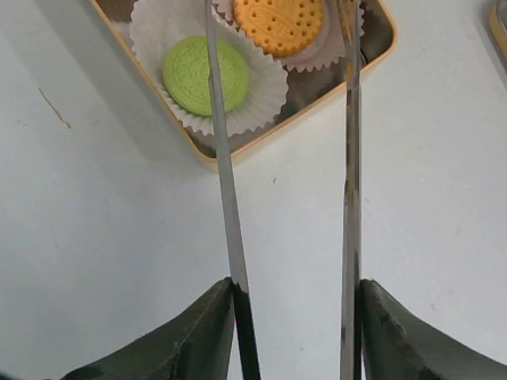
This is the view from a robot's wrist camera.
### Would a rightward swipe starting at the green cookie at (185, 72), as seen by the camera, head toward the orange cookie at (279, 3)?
Yes

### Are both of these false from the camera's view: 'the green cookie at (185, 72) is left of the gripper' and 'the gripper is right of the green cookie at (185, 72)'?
No

